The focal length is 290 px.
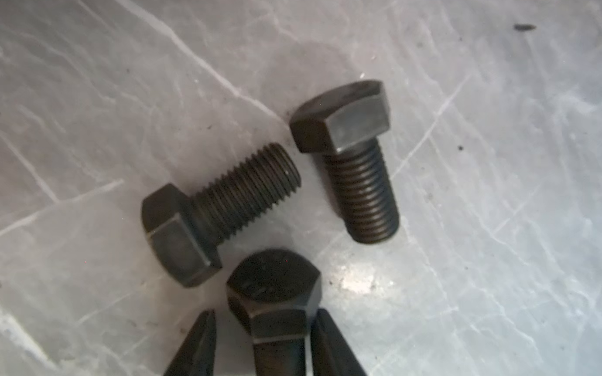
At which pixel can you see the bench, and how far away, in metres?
[38,130], 0.076 metres

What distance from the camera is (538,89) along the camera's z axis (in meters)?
0.101

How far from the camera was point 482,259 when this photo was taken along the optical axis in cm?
11.1

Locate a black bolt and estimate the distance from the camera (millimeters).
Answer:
(274, 292), 80 millimeters

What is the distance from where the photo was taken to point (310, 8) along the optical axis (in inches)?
3.28

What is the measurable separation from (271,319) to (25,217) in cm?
7.9

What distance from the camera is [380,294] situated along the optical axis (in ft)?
0.351

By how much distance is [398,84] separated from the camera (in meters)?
0.093

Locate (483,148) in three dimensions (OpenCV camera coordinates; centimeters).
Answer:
(5.8, -1.3, 10.3)

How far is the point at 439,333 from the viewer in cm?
11.4

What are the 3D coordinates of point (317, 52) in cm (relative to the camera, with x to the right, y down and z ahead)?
(0.5, -3.8, 8.6)

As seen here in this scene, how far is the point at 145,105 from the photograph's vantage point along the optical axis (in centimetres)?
8.0

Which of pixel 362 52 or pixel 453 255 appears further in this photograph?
pixel 453 255

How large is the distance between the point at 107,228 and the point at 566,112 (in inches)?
5.93

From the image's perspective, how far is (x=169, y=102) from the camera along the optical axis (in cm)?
8.1

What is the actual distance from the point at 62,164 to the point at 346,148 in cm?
8.2

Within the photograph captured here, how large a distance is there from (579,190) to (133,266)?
0.149 metres
